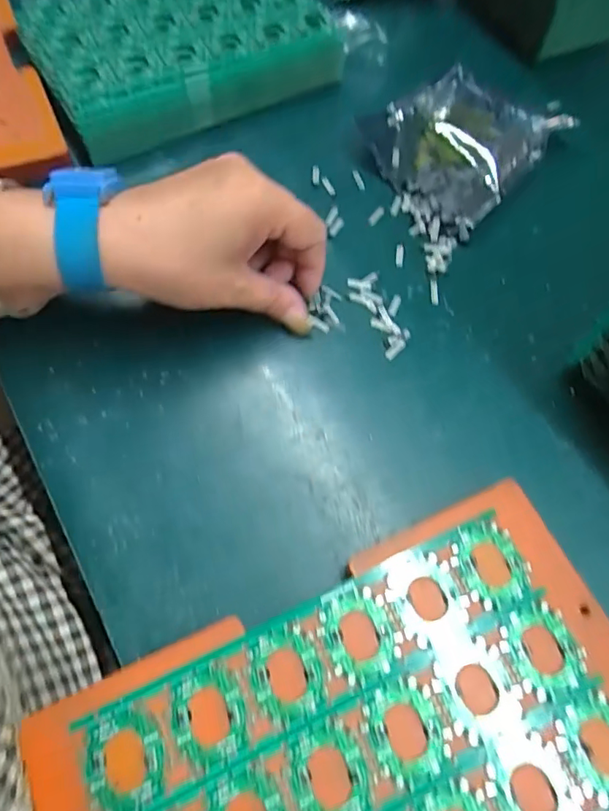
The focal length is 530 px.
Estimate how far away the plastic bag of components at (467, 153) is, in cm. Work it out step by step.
Opposite edges: (574, 117), (457, 239)
Real span ≈ 11.8 cm
Apparent span = √((574 − 457)² + (239 − 117)²) = 169 px
Depth = focal length × real span ÷ apparent span = 530 × 11.8 ÷ 169 = 37.0 cm
